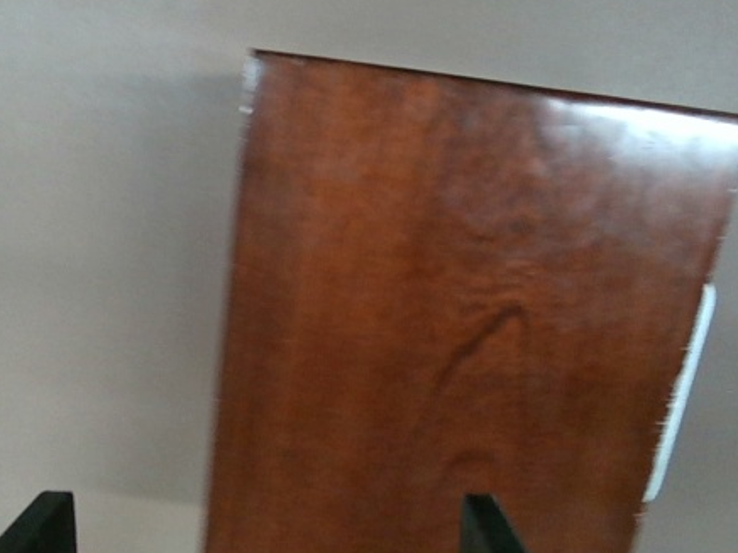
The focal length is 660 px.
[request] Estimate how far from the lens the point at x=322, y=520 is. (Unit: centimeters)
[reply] 39.0 cm
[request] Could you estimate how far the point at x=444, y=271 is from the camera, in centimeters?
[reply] 35.7 cm
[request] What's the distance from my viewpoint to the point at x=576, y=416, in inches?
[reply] 15.0 in
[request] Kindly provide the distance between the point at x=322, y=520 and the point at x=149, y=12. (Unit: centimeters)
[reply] 40.7 cm
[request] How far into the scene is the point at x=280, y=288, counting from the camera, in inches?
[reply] 14.0 in
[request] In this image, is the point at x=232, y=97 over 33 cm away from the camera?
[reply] yes
